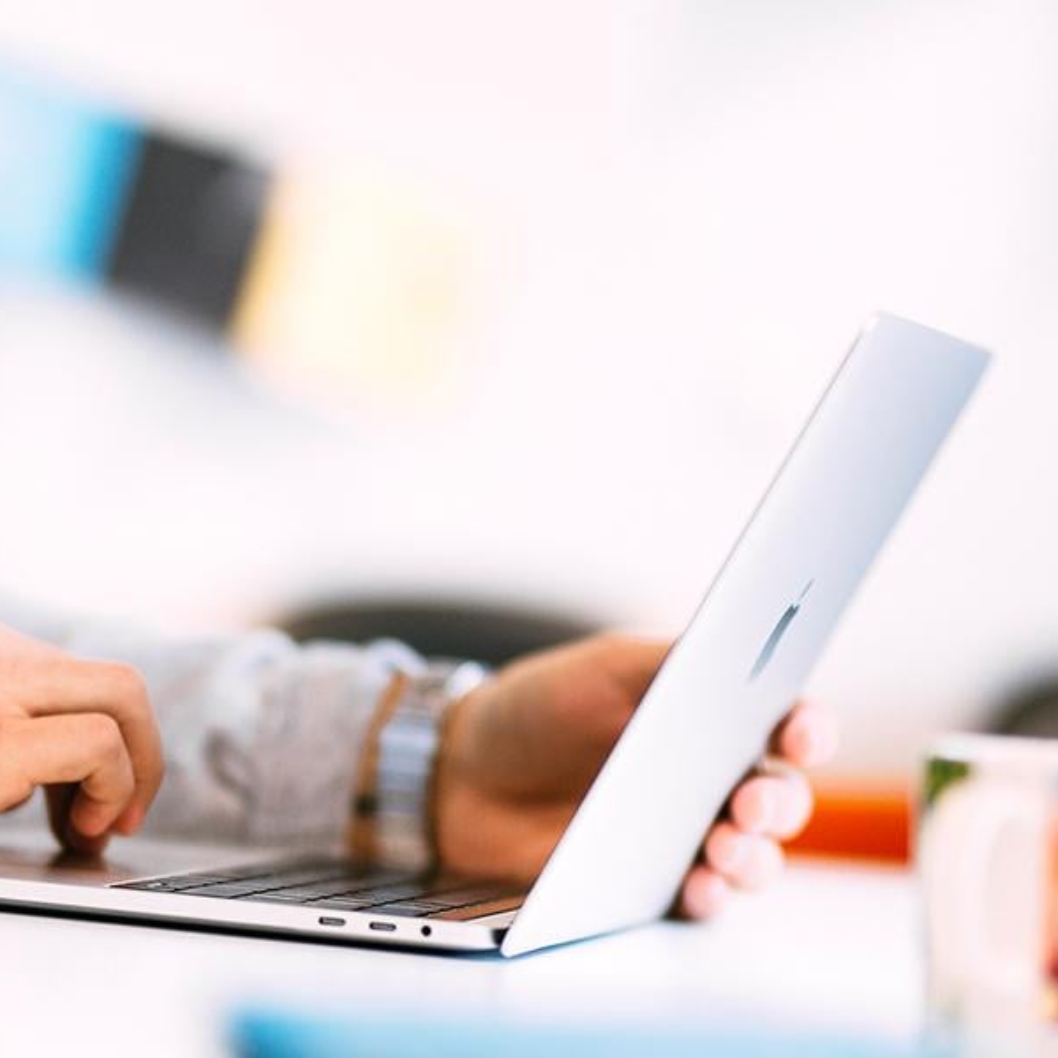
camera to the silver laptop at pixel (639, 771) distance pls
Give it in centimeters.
87.7 cm

